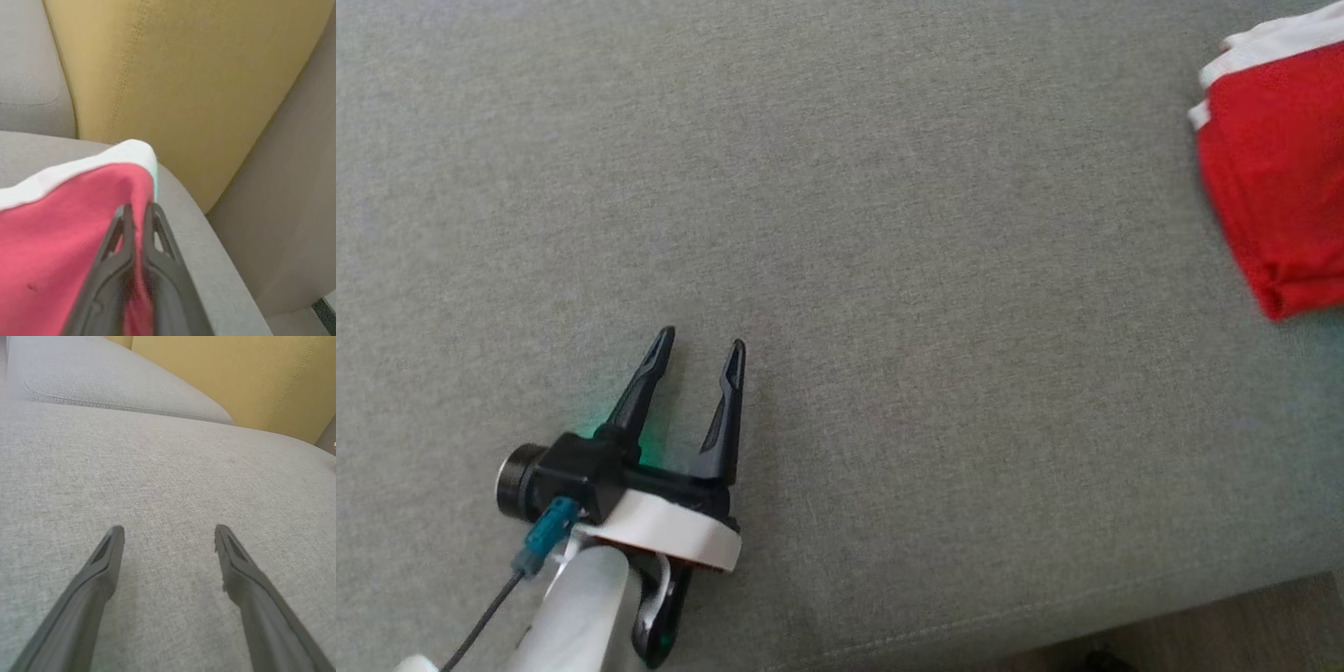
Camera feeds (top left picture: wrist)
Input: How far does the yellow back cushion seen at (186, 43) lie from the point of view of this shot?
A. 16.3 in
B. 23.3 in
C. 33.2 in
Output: A
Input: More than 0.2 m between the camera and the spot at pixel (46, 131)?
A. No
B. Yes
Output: B
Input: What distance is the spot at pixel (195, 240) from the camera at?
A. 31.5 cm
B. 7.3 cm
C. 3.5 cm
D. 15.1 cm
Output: A
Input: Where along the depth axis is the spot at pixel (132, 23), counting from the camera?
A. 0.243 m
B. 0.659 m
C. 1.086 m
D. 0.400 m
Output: D
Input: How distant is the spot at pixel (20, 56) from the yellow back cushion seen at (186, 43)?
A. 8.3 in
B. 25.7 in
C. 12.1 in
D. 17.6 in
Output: C
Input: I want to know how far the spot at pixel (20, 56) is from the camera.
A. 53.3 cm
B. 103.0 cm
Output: A
